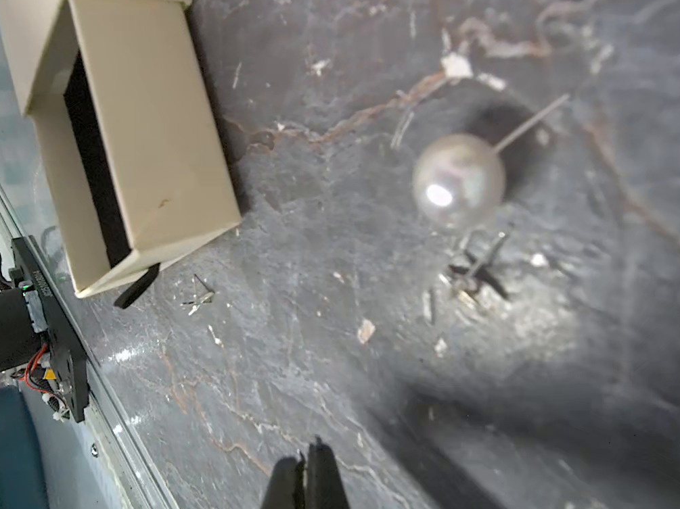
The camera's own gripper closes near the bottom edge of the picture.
**fingertips—the drawer box at <145, 122> distance, in m?**
0.090 m.

**Left of the end effector or right of it, where's the pearl earring at <459, 183>?**
Right.

**Where does the pearl earring at <459, 183> lie vertically with respect to the gripper's line of approach, according to the wrist camera, in m?**
Up 0.064 m.

